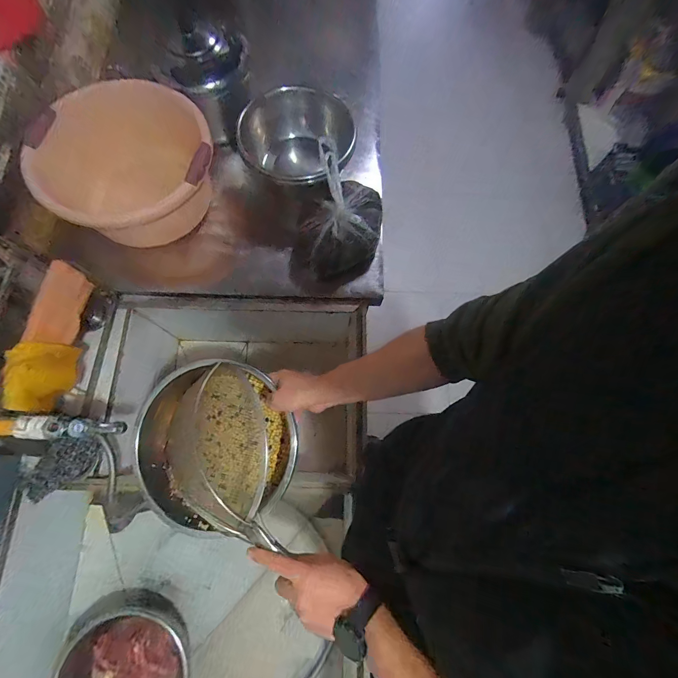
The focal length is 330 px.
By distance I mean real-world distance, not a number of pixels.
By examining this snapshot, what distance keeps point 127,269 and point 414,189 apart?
2.448 ft

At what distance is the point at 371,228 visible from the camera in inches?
30.97

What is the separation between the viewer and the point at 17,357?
52.5 cm

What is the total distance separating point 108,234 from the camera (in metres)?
0.73

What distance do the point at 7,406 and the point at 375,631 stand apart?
63.9cm

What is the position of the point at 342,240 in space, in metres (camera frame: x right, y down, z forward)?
(0.006, -0.236, 0.811)

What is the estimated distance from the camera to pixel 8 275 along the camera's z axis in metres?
0.59

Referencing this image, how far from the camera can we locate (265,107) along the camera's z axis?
2.907ft

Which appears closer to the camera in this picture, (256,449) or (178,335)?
(256,449)

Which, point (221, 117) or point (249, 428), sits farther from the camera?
point (221, 117)

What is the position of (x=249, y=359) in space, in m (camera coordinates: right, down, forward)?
(-0.273, 0.062, 0.999)

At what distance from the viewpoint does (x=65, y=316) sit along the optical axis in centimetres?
60.7

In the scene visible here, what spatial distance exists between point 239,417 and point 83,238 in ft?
2.00

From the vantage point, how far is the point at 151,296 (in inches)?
29.73

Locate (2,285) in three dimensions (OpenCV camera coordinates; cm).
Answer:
(-59.9, -9.5, 58.4)

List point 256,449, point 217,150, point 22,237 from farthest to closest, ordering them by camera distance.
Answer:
point 217,150 → point 22,237 → point 256,449

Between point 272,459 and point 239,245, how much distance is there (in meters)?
0.51

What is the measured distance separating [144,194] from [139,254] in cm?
14.6

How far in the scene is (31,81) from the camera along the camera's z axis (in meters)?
0.73

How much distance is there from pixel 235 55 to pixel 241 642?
4.594 feet

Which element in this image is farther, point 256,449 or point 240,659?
point 240,659

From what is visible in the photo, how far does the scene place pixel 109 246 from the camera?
32.23 inches

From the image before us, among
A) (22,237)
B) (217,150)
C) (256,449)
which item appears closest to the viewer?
(256,449)
